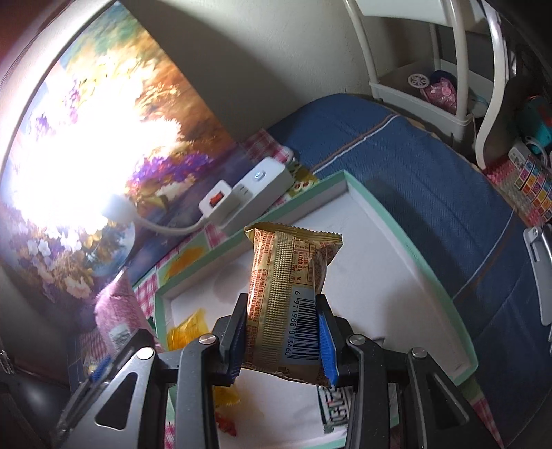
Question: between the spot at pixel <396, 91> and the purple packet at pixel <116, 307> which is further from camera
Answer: spot at pixel <396, 91>

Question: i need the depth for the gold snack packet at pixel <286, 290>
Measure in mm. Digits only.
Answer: 104

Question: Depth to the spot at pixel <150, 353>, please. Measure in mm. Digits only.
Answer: 63

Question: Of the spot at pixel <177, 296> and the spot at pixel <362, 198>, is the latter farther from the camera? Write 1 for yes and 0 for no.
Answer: 0

